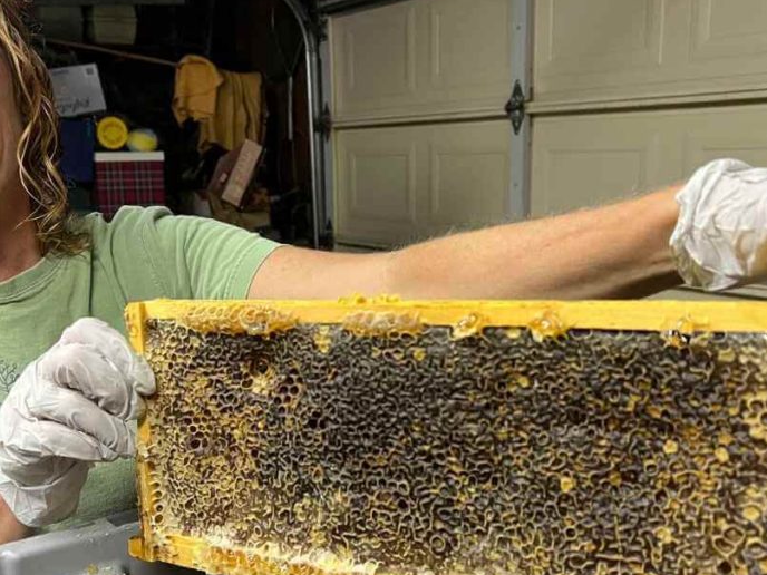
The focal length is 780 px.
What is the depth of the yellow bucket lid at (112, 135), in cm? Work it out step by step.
Endpoints: (112, 115), (112, 151)
True size ≈ 18.2 cm
Size in pixels = 151 − 115 = 36 px
Depth = focal length × true size ÷ size in pixels = 780 × 18.2 ÷ 36 = 394.3 cm
